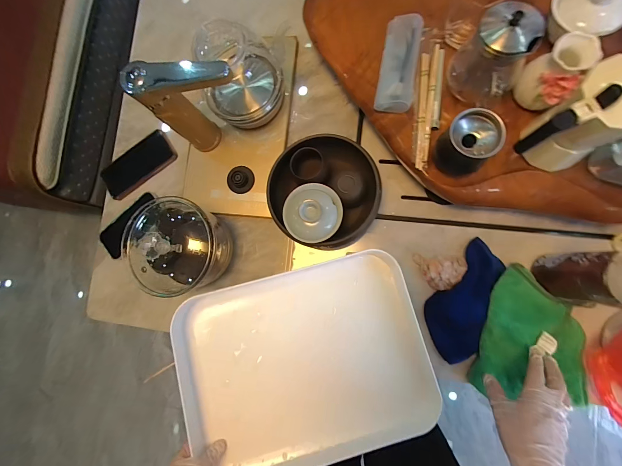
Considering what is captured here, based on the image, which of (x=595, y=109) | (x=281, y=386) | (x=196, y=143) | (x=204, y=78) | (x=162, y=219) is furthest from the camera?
(x=196, y=143)

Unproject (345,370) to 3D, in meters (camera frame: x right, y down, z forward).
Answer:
(0.052, 0.206, 0.427)

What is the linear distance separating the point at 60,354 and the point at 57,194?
27.17 inches

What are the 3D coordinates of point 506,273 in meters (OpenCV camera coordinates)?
(0.314, 0.066, 0.458)

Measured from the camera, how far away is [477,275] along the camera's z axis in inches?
17.89

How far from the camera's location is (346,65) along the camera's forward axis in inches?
19.01

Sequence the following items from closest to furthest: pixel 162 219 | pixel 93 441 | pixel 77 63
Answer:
1. pixel 162 219
2. pixel 77 63
3. pixel 93 441

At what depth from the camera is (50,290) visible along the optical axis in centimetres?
121.5

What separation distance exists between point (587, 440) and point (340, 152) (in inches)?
48.02

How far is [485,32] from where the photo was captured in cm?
35.1

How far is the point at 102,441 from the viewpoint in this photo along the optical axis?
3.691 feet

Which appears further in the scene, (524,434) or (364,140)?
(364,140)

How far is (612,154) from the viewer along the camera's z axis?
391 mm

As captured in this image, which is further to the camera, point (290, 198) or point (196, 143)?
point (196, 143)

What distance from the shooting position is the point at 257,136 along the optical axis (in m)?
0.551

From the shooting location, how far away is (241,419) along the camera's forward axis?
403 mm

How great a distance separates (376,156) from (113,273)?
0.561 meters

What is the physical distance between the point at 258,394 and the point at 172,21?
738 mm

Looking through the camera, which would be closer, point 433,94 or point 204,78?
point 204,78

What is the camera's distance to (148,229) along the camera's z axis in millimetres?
479

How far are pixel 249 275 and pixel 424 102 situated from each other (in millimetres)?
421

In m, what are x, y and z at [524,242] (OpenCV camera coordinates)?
(0.365, 0.016, 0.486)

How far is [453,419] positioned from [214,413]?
90.2 cm
